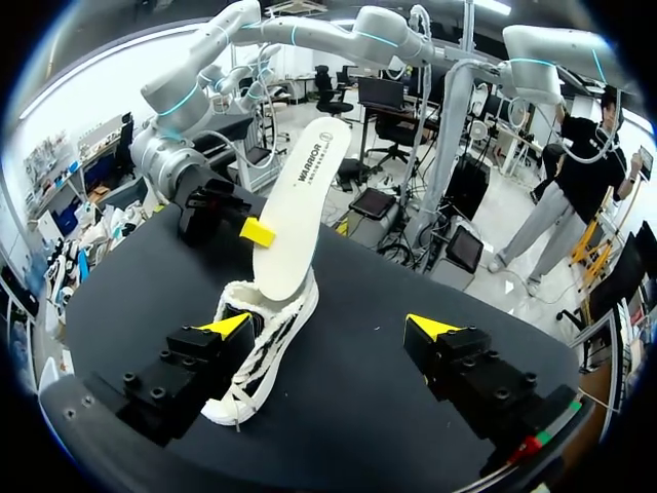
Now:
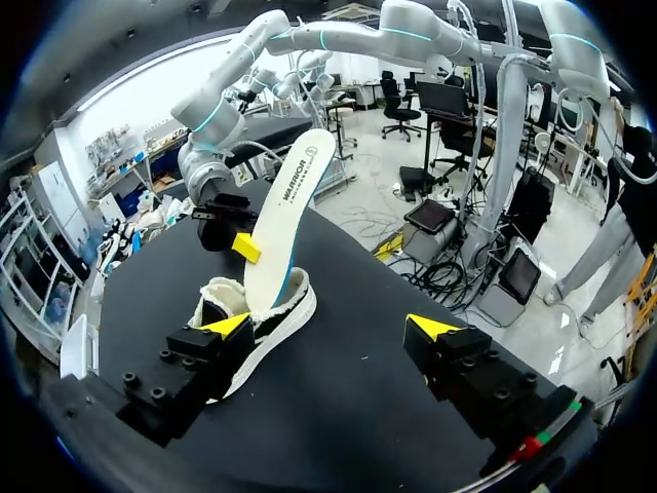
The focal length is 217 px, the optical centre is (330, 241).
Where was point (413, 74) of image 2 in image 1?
[346, 67]
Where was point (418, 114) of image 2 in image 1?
[350, 107]
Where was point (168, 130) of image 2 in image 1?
[102, 135]
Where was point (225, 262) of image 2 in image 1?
[205, 261]
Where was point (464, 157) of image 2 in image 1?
[398, 146]
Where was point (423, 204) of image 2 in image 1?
[364, 193]
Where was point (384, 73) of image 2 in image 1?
[319, 67]
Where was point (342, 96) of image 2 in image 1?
[279, 90]
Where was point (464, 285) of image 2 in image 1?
[412, 263]
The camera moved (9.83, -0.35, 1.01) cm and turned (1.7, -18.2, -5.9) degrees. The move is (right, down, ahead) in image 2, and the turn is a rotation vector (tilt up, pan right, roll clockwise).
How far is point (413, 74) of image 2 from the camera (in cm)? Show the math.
Match in image 1: (346, 67)
Lens distortion: too large to triangulate
Depth by eye ≈ 459.4 cm
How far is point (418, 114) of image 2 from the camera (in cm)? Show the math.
Match in image 1: (350, 107)
Lens distortion: too large to triangulate
Depth by eye ≈ 278.5 cm
